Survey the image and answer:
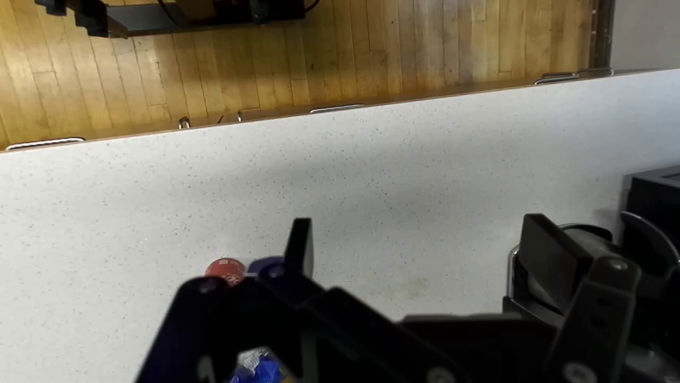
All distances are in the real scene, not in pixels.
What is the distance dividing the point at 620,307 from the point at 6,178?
558 mm

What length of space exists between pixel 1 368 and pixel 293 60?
1.071 m

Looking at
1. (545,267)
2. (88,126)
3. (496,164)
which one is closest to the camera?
(545,267)

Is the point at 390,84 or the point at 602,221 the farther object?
the point at 390,84

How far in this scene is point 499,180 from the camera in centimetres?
60.5

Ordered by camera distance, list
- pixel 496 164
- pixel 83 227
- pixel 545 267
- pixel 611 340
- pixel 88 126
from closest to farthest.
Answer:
pixel 611 340
pixel 545 267
pixel 83 227
pixel 496 164
pixel 88 126

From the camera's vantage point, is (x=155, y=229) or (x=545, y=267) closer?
(x=545, y=267)

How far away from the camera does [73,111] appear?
1207 millimetres

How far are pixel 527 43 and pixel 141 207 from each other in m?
1.479

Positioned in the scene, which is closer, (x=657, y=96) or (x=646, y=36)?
(x=657, y=96)

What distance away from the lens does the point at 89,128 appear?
1.229 meters

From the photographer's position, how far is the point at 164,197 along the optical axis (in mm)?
486

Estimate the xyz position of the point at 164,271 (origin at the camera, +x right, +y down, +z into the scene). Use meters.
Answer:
(-0.236, 0.105, 0.516)

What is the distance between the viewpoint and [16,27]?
1116 millimetres

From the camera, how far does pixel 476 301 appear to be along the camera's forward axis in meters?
0.662

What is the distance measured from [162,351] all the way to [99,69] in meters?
1.371

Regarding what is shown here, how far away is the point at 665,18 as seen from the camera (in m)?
1.253

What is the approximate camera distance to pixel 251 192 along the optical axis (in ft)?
1.683

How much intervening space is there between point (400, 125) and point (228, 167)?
0.781 ft

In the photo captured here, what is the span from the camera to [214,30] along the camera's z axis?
122.3 centimetres

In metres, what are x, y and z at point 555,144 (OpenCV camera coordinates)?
(0.336, -0.074, 0.613)

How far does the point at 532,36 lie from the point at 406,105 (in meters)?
1.210

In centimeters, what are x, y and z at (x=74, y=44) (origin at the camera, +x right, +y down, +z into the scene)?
(-79.6, -43.8, 115.7)
